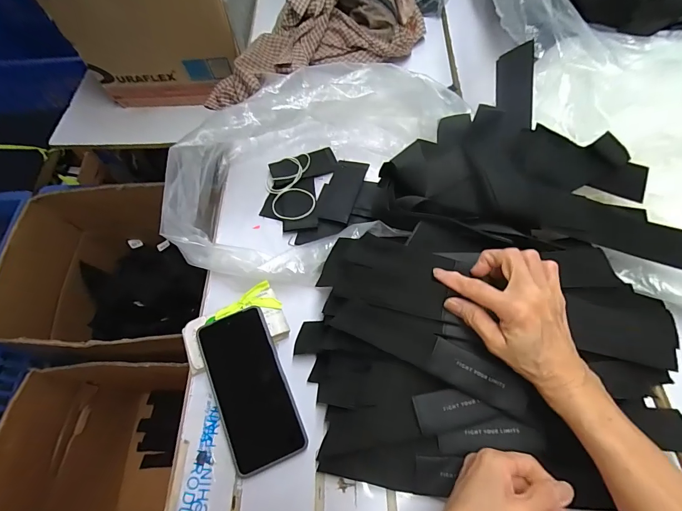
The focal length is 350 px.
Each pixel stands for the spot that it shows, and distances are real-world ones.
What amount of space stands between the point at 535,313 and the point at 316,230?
0.295 metres

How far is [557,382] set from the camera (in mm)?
295

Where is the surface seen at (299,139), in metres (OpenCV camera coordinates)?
(-0.068, -0.189, 0.570)

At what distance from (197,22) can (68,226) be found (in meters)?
0.674

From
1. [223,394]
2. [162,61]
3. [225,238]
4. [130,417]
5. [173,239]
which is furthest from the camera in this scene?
[130,417]

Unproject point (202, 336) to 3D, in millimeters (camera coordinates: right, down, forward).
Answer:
(-159, 93, 405)

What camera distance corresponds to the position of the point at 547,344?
29.9 centimetres

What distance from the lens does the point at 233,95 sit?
60.9cm

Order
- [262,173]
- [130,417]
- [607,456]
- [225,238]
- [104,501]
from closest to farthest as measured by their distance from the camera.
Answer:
1. [607,456]
2. [225,238]
3. [262,173]
4. [104,501]
5. [130,417]

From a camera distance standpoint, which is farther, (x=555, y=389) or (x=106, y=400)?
(x=106, y=400)

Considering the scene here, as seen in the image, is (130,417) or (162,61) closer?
(162,61)

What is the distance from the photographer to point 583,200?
0.404 metres

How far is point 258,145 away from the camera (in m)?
0.561

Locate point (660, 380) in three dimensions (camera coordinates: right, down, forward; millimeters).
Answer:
(346, 135, 380)

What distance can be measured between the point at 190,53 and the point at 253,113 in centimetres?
37.2

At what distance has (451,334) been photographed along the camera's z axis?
1.163 ft

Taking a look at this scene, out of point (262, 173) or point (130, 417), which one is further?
point (130, 417)

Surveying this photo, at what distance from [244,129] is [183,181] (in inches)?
3.97

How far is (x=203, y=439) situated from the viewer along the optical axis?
1.260 ft

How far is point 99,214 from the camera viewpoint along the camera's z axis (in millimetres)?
1040

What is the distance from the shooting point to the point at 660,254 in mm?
363

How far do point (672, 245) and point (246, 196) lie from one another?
0.518 m

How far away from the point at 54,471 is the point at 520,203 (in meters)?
1.073
